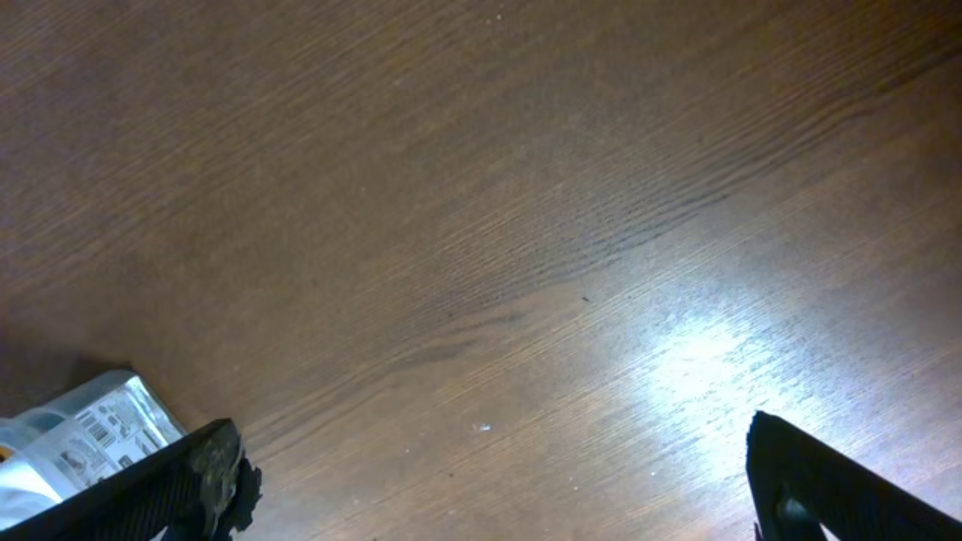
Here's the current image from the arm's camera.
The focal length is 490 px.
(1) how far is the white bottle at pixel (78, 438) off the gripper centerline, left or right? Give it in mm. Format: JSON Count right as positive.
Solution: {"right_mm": -208}
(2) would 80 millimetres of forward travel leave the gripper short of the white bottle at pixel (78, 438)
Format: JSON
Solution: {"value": true}
